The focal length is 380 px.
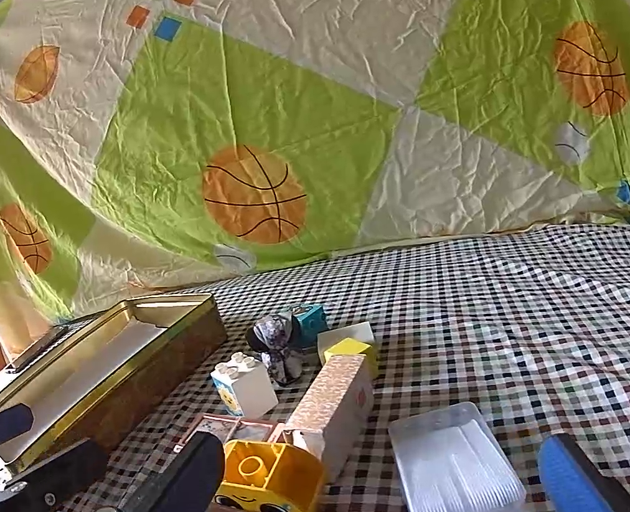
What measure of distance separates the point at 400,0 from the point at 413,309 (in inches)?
17.23

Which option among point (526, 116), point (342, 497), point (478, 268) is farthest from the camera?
point (526, 116)

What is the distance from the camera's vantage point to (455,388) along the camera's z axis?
0.784 ft

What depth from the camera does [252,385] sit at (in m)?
0.261

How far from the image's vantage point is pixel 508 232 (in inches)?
20.68

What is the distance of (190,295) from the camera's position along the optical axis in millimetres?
435

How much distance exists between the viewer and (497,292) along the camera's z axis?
14.38 inches

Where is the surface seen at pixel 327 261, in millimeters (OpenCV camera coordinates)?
(20, 9, 601)

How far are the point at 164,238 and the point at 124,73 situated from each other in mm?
294

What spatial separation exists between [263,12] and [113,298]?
1.809 ft

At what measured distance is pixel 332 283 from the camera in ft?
1.638

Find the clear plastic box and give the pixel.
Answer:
[453,485]

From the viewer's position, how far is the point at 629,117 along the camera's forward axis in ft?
1.380

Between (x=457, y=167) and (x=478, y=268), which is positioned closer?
(x=478, y=268)

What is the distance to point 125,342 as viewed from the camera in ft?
1.510

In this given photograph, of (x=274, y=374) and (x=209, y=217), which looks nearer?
(x=274, y=374)

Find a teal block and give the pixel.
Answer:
(310, 320)

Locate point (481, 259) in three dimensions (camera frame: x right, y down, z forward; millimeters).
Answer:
(209, 0, 453)

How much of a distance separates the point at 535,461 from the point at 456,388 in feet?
0.284
